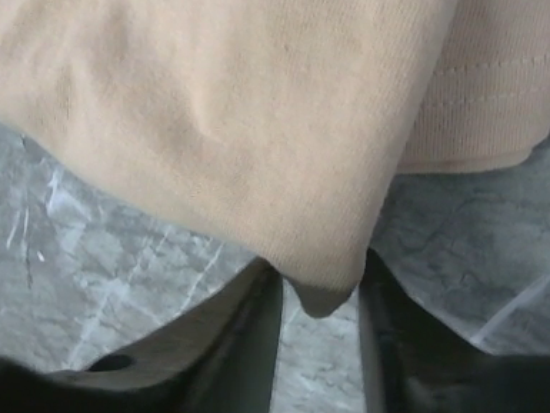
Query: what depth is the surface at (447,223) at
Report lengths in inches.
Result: about 5.6 inches
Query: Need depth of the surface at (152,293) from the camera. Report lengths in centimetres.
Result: about 21.7 centimetres
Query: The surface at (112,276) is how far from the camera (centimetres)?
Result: about 22.7 centimetres
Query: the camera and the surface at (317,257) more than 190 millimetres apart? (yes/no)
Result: no
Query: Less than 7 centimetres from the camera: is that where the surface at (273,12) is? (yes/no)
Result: no
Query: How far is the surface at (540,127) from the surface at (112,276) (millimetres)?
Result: about 171 millimetres
